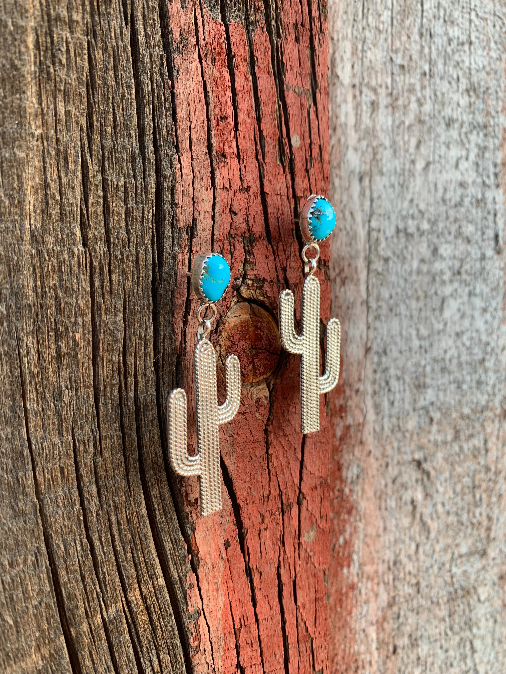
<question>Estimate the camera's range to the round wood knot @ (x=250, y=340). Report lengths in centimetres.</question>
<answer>17.7cm</answer>
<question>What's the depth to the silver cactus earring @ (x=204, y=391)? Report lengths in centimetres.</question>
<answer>16.2cm</answer>
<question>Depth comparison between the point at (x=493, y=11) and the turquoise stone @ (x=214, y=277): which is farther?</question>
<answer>the point at (x=493, y=11)</answer>
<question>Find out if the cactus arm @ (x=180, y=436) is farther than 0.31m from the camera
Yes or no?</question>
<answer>no</answer>
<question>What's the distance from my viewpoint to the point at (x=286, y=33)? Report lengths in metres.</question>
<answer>0.179m</answer>
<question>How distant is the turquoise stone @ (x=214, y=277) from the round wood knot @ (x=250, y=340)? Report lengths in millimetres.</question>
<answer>21mm</answer>
